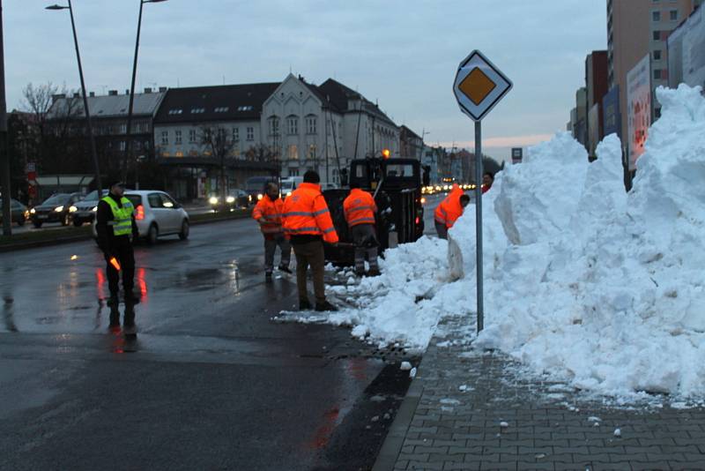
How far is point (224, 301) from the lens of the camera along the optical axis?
11.5 m

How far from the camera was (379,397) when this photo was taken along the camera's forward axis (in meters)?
6.21

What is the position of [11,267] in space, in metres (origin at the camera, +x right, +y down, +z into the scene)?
(-7.56, 0.71, 17.00)

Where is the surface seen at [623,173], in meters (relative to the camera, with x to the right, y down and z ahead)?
(3.02, -0.69, 8.55)

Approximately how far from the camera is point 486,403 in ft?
17.6

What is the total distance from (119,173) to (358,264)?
42.5 meters

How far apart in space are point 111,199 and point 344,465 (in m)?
8.57

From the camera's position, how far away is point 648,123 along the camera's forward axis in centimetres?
2777

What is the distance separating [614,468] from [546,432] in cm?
68

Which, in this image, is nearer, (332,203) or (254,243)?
(332,203)

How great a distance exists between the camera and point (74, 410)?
19.3ft

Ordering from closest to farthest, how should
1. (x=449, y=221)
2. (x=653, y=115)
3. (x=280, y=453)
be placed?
1. (x=280, y=453)
2. (x=449, y=221)
3. (x=653, y=115)

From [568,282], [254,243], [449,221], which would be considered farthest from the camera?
[254,243]

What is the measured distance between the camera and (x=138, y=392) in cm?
639

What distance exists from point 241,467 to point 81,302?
7.56 metres

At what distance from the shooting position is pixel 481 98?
7434 mm

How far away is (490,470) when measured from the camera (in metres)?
4.12

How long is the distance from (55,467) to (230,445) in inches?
42.3

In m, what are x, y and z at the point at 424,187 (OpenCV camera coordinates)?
(2.03, -1.36, 21.72)

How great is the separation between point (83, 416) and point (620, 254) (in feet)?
14.8

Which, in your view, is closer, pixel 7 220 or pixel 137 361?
pixel 137 361

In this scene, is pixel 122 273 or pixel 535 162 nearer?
pixel 535 162

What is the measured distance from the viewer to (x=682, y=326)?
5.55 m
